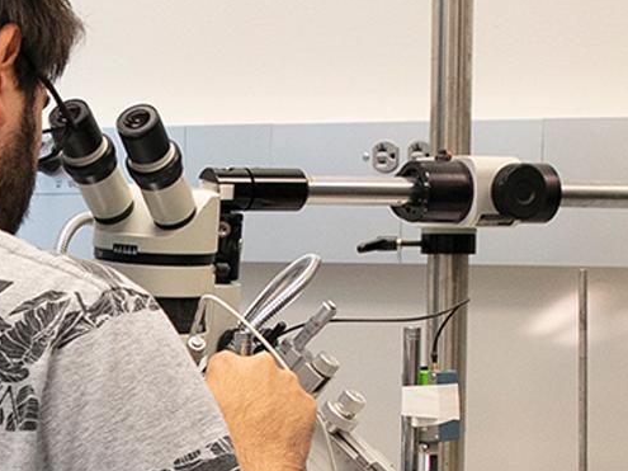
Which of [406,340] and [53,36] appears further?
[406,340]

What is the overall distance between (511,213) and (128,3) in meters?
0.97

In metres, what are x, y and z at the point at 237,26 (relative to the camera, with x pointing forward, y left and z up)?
(2.25, 0.12, 0.32)

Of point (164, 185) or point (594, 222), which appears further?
point (594, 222)

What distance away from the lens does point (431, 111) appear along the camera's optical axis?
173 cm

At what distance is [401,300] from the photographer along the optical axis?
7.02 ft

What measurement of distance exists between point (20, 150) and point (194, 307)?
282 mm

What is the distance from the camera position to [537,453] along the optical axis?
2.08 meters

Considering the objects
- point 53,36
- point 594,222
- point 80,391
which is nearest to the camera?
point 80,391

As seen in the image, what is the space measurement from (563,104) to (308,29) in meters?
0.41

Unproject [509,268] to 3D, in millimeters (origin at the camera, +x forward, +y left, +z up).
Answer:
(2074, -273, -46)

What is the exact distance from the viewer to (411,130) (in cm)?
209

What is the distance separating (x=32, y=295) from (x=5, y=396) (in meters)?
0.07

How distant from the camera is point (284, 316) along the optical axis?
2234 mm

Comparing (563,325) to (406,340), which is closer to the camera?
(406,340)

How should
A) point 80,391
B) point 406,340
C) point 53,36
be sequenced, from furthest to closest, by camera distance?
point 406,340, point 53,36, point 80,391

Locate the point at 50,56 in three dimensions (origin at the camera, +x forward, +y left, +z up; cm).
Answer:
(120, 22, 15)

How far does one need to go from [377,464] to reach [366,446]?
0.9 inches

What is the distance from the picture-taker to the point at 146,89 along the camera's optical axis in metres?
2.31

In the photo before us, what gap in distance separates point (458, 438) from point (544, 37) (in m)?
0.67

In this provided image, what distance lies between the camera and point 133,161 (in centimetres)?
133

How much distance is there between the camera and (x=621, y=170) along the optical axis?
196cm

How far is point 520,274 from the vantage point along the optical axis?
2069 millimetres
